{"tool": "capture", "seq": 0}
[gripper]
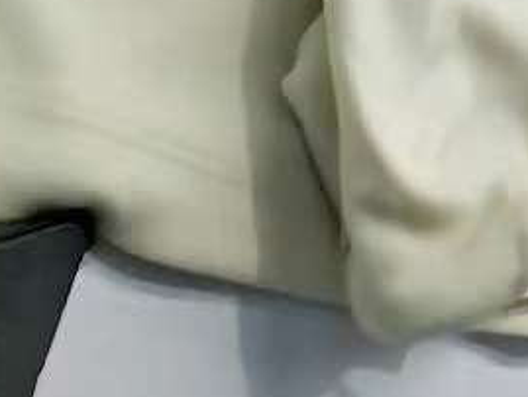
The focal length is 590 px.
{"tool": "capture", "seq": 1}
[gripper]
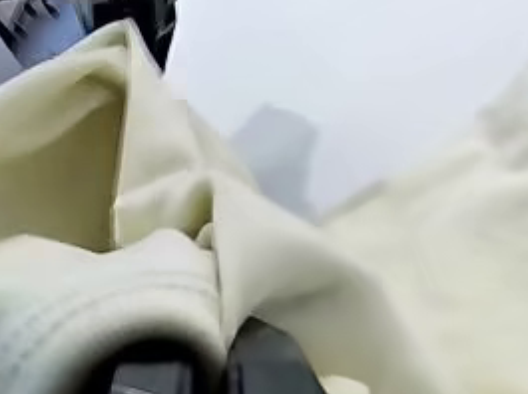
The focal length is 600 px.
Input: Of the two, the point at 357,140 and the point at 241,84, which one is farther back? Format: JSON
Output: {"result": "point at 241,84"}
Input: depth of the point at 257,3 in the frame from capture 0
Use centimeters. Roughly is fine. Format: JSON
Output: {"result_cm": 12}
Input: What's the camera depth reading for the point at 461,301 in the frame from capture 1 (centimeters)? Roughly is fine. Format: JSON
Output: {"result_cm": 22}
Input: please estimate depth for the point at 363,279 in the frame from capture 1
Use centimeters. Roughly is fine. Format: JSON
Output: {"result_cm": 11}
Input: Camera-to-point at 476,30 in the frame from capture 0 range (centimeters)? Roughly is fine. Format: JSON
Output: {"result_cm": 15}
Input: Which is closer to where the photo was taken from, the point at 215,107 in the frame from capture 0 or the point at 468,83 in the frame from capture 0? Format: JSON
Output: {"result": "point at 215,107 in the frame from capture 0"}
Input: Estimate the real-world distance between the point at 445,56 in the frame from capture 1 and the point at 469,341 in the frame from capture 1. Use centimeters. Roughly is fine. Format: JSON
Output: {"result_cm": 18}
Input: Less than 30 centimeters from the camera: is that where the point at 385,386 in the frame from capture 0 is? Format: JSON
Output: {"result": true}
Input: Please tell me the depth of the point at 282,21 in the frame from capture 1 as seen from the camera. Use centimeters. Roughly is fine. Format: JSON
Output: {"result_cm": 47}
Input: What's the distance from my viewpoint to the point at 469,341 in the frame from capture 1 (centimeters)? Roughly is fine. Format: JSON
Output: {"result_cm": 21}
